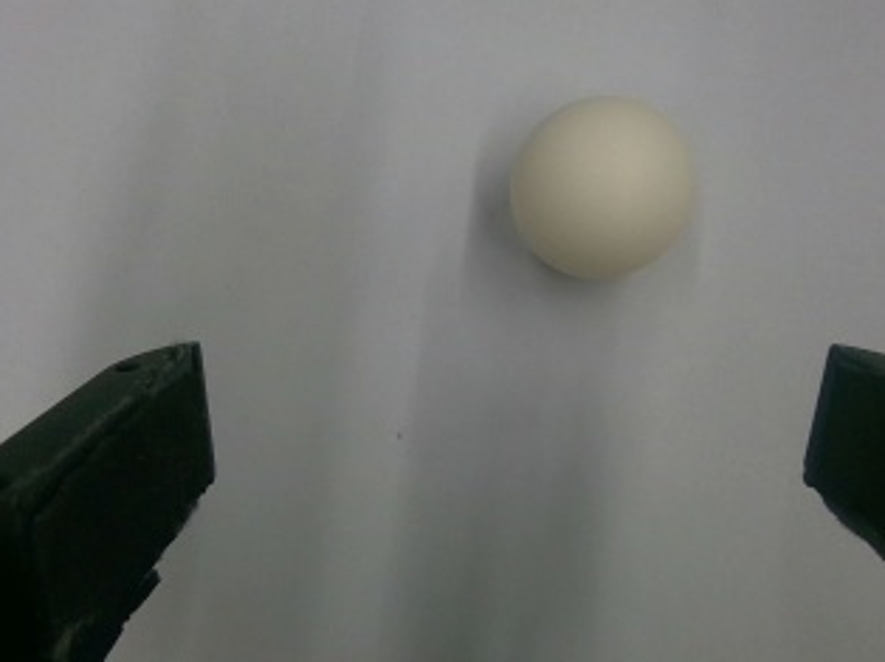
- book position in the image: not in the image
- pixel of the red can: not in view
- white ball pixel: column 604, row 187
